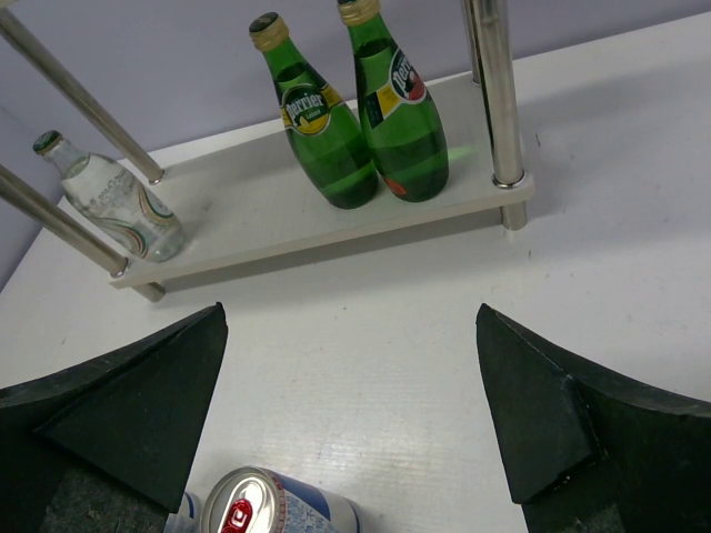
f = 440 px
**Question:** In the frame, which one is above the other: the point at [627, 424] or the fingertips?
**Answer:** In the frame, the fingertips are above the point at [627, 424].

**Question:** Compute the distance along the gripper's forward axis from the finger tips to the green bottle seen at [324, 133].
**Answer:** Roughly 9.6 inches.

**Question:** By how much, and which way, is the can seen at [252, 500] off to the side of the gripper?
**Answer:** Estimate: 2.3 inches to the left.

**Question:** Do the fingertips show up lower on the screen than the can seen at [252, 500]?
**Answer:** No.

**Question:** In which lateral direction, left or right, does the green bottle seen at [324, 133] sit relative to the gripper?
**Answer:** Left, I think.

